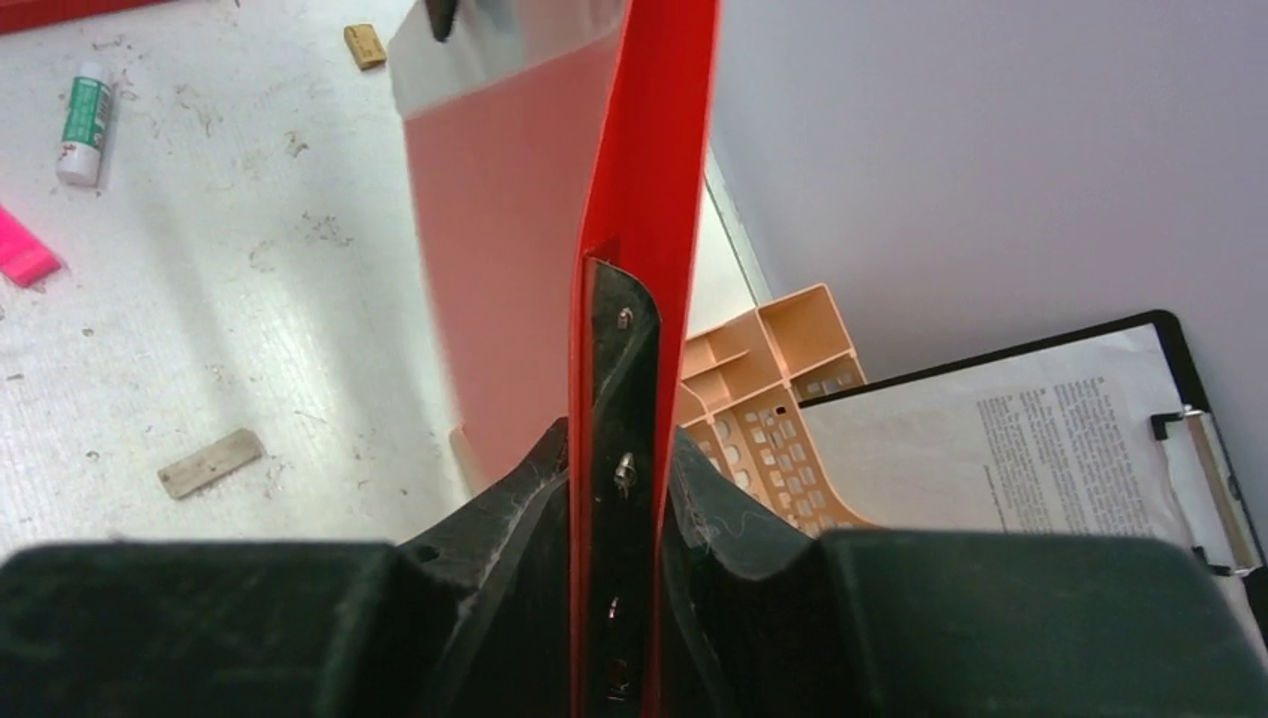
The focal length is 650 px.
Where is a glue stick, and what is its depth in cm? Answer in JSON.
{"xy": [90, 90], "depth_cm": 42.0}
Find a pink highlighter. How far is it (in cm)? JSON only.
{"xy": [38, 268], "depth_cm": 39.3}
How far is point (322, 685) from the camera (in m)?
0.031
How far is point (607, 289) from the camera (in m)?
0.101
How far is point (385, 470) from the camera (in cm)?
46.1
